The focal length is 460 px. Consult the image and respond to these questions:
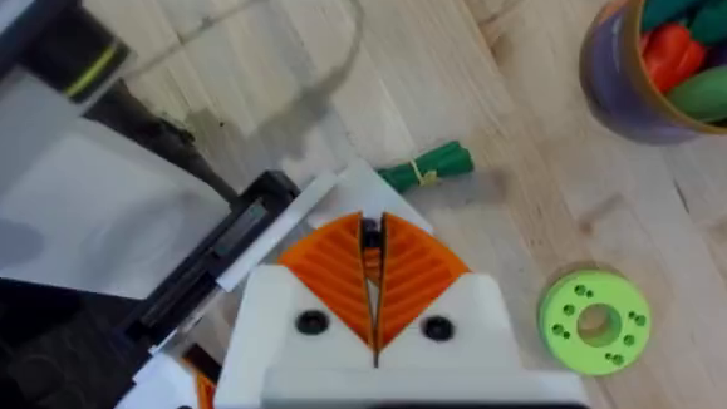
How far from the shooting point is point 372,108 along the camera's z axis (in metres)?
0.391

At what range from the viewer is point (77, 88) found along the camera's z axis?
12.3cm

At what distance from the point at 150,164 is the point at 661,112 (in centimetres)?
31.0

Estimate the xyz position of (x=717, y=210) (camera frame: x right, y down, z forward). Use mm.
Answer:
(307, 5, 397)

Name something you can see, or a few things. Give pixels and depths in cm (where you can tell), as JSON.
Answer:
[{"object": "green disc", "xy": [594, 323], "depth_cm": 40.3}, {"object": "table", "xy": [522, 137], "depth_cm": 39.3}, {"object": "vegetable", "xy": [427, 168], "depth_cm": 37.5}, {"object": "bucket", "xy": [659, 74]}]

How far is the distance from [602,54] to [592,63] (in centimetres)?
1.8

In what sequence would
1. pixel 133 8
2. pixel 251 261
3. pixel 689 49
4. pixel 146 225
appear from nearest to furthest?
1. pixel 146 225
2. pixel 251 261
3. pixel 689 49
4. pixel 133 8

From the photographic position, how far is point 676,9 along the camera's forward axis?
311 millimetres

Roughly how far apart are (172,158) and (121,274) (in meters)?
0.060

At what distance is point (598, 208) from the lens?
0.397 metres

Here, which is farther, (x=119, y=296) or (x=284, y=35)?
(x=284, y=35)

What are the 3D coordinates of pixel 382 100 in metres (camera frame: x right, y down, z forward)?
(0.016, -0.088, 0.390)

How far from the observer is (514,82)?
38.9cm

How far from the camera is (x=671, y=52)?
323mm

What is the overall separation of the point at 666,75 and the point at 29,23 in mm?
371

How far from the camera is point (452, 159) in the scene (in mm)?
374

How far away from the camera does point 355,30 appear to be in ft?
1.267

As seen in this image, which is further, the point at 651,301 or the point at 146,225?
the point at 651,301
